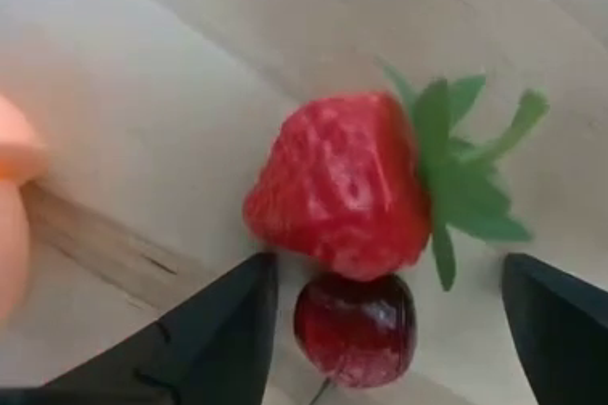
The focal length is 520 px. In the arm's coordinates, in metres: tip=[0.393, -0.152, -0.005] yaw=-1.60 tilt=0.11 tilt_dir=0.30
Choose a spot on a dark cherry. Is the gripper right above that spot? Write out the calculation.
Dark cherry: pixel (356, 325)
Going straight down, the gripper lands at: (404, 278)
Error right in the image ≈ -0.010 m
Error up in the image ≈ -0.005 m
Image right, in the arm's axes = (cos(yaw), sin(yaw)) = (cos(-1.60), sin(-1.60)) = (-0.029, -1.000)
Image up, in the arm's axes = (-sin(yaw), cos(yaw)) = (1.000, -0.029)
Move = error right * image right + error up * image up = -0.010 * (-0.029, -1.000) + (-0.005) * (1.000, -0.029) = (-0.005, 0.010) m
New position = tip + move = (0.393, -0.152) + (-0.005, 0.010) = (0.388, -0.142) m
Length of the move = sqrt((-0.005)^2 + 0.010^2) = 0.011 m
Lined up (within 0.02 m)? 0.011 < 0.02, so yes
